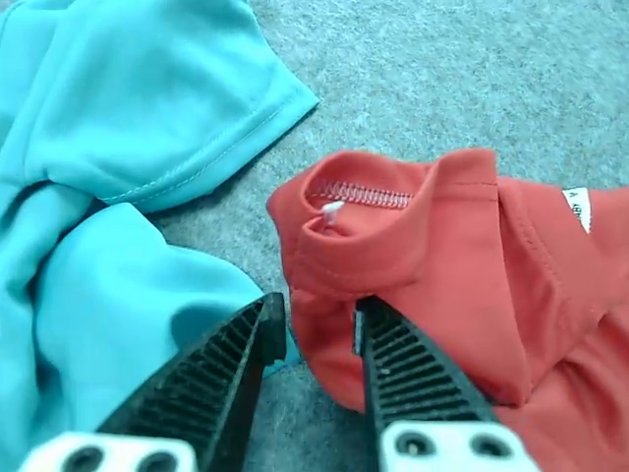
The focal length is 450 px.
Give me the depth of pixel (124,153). 16.7cm
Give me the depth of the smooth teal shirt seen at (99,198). 16.6cm
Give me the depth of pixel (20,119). 15.9cm
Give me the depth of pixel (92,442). 7.3cm
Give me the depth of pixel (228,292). 16.4cm
